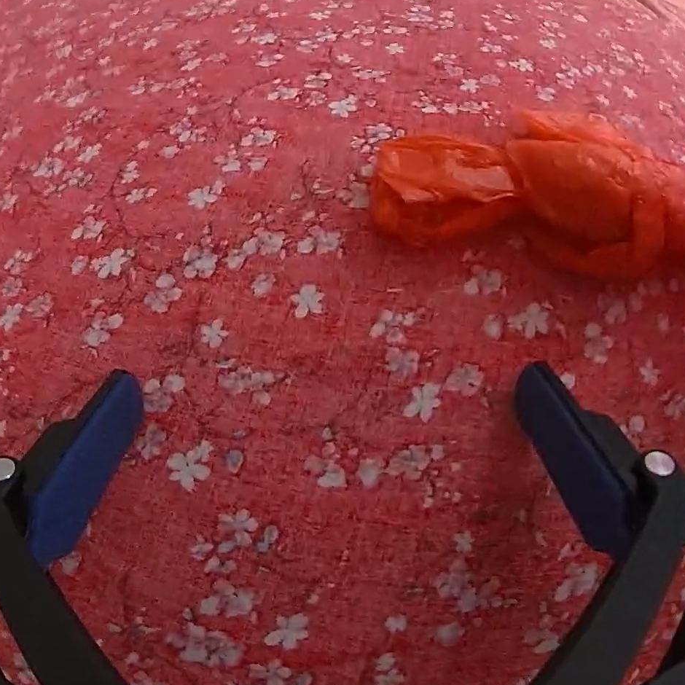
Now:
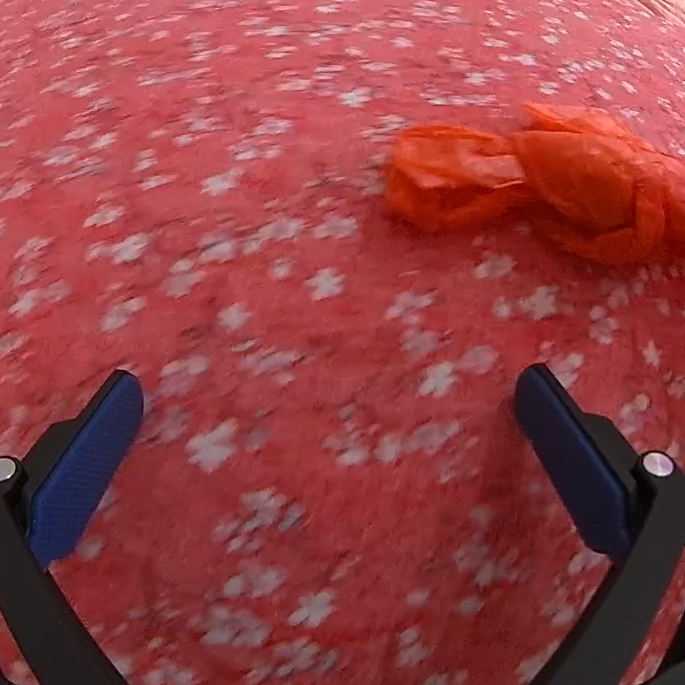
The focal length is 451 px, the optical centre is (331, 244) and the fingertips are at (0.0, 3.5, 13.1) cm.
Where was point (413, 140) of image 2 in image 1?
[399, 151]
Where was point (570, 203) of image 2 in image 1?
[563, 216]
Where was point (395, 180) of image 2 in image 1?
[381, 193]
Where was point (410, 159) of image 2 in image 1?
[396, 172]
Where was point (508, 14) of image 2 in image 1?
[505, 18]
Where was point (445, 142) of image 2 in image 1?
[433, 153]
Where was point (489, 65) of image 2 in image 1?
[484, 72]
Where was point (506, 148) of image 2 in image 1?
[497, 158]
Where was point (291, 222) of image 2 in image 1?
[274, 236]
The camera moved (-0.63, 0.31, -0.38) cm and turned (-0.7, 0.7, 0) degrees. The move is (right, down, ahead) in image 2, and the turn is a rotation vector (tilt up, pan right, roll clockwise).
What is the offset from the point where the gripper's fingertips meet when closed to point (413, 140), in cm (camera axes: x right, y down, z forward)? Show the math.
In image 1: (399, 151)
Lens distortion: too large to triangulate
Estimated depth ≈ 14.9 cm
Right of the camera ≈ 2.8 cm
Down from the camera ≈ -3.6 cm
Offset = (right, down, depth) − fingertips = (2.8, -3.6, 14.9) − (0.0, 3.5, 13.1) = (2.8, -7.1, 1.8) cm
If I closed now, would that point be between the fingertips? no
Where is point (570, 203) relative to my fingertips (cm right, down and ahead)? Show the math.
In image 1: (563, 216)
Lens distortion: too large to triangulate
Estimated depth ≈ 13.2 cm
Right of the camera ≈ 7.8 cm
Down from the camera ≈ -1.3 cm
Offset = (right, down, depth) − fingertips = (7.8, -1.3, 13.2) − (0.0, 3.5, 13.1) = (7.8, -4.8, 0.1) cm
If I closed now, would that point be between the fingertips? no
